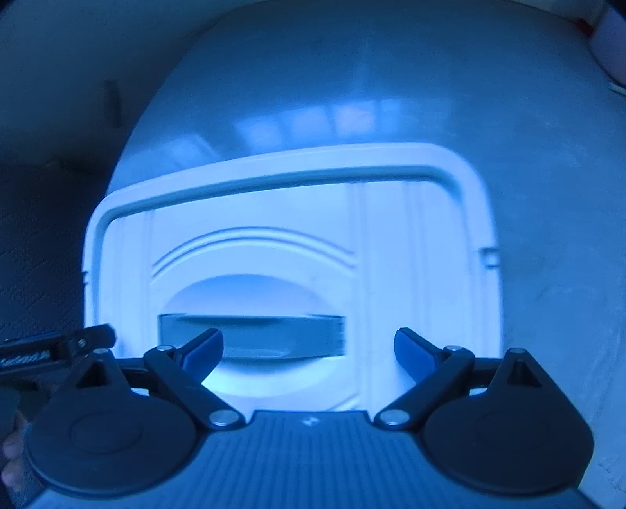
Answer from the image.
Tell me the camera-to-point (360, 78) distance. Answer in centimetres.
20.8 cm
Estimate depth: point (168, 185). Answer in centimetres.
21.3 cm
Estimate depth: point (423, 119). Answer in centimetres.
19.1 cm
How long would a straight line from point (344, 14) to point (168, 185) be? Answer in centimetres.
25.2 cm
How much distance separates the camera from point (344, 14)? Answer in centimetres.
22.3 cm
